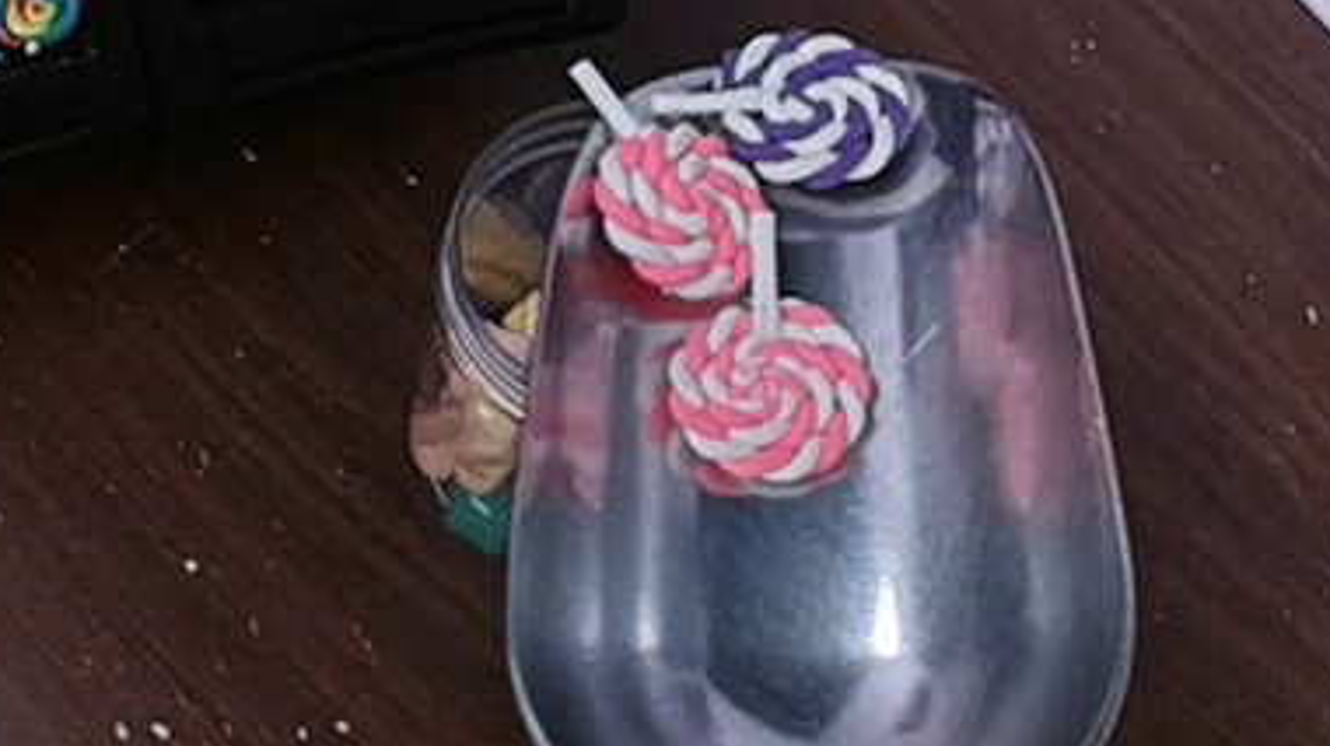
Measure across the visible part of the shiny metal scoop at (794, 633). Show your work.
Physical span ≈ 5.4 cm
Opposite edges: (520, 686), (1128, 569)
Apparent span = sqrt((1128 - 520)^2 + (686 - 569)^2) = 619 px
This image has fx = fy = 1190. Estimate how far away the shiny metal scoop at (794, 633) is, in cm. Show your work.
Distance = focal length * physical span / apparent span = 1190 * 5.4 / 619 = 10.4 cm
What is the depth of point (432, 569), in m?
0.29
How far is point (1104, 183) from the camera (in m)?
0.42
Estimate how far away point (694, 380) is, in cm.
12.4
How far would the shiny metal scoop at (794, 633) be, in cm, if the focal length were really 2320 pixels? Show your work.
Distance = focal length * physical span / apparent span = 2320 * 5.4 / 619 = 20.2 cm
